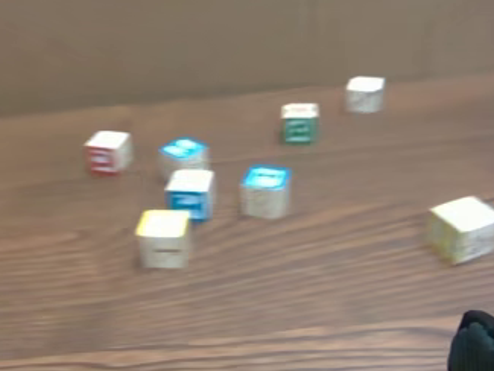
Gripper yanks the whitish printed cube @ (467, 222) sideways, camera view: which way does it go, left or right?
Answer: left
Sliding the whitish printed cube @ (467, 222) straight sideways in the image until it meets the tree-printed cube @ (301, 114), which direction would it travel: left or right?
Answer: left
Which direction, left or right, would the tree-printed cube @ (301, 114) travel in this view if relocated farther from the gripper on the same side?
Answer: right
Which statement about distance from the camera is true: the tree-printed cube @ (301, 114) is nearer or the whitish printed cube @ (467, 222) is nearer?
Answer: the whitish printed cube is nearer
